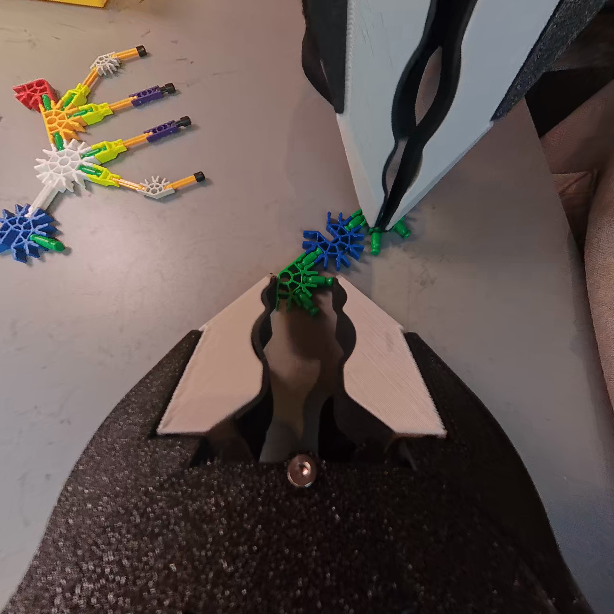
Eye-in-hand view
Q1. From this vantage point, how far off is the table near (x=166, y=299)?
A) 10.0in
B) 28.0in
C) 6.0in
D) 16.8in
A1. C

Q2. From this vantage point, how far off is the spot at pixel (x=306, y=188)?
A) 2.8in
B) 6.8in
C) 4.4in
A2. B

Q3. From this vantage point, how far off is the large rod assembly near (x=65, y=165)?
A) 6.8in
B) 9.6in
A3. A

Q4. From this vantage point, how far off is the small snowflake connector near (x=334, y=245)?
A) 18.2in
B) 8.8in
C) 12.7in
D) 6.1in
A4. D

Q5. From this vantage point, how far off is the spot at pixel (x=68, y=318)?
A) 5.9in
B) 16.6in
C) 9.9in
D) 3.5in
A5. A

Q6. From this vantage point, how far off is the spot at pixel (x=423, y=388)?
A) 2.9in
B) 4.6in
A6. A

